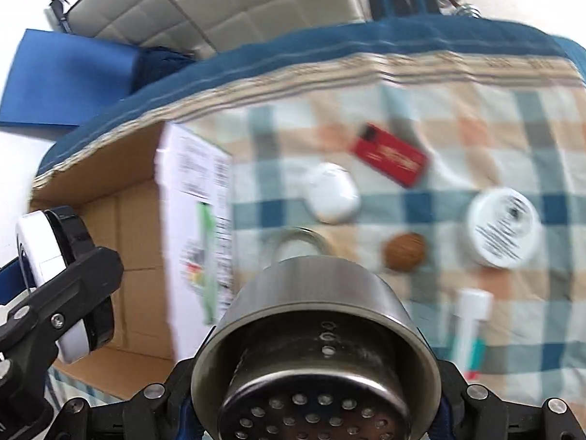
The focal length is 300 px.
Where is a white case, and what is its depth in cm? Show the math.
Position in the image: (332, 192)
Opposite edges: (317, 164), (342, 221)
Span in pixels = √((342 − 317)² + (221 − 164)²) = 62 px
True span ≈ 5.3 cm
Distance = focal length × true span ÷ span in pixels = 300 × 5.3 ÷ 62 = 25.6 cm
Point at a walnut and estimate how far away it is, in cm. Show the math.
Position in the image: (404, 253)
Opposite edges: (381, 252), (426, 252)
Span in pixels = 426 − 381 = 45 px
True span ≈ 3.6 cm
Distance = focal length × true span ÷ span in pixels = 300 × 3.6 ÷ 45 = 24.0 cm
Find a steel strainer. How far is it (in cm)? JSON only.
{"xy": [317, 361], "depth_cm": 6.8}
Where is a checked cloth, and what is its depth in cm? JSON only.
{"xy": [535, 120], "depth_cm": 18.2}
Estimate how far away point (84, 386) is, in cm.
36.0
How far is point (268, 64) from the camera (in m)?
0.256
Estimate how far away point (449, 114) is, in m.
0.208
